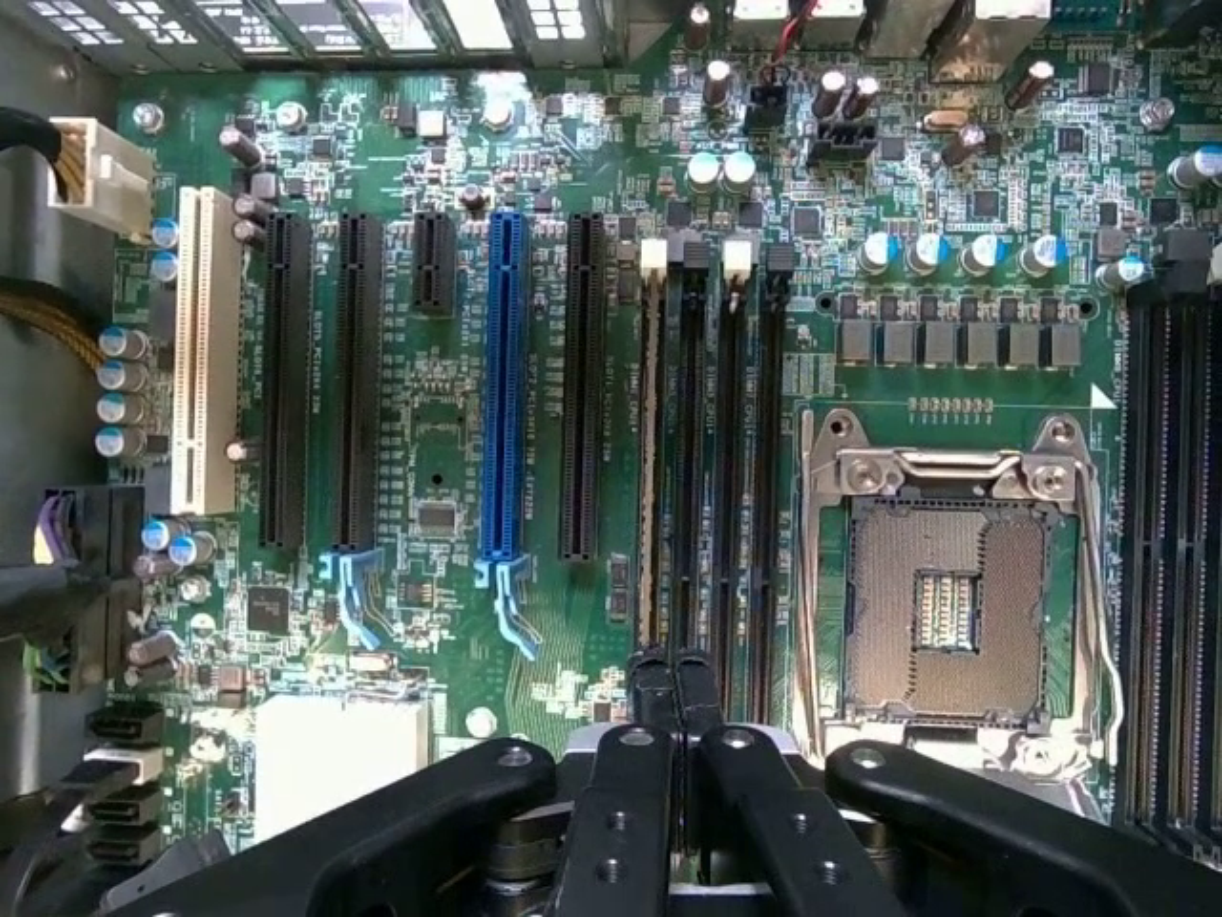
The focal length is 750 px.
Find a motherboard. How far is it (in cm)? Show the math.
Pixel: (722, 348)
Opposite edges: (100, 436), (1130, 406)
Apparent size = sqrt((1130 - 100)**2 + (436 - 406)**2) = 1030 px
Real size ~ 27.2 cm
Depth = focal length * real size / apparent size = 750 * 27.2 / 1030 = 19.8 cm
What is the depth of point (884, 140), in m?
0.195
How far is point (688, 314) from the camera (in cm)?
19.4
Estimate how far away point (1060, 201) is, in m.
0.192
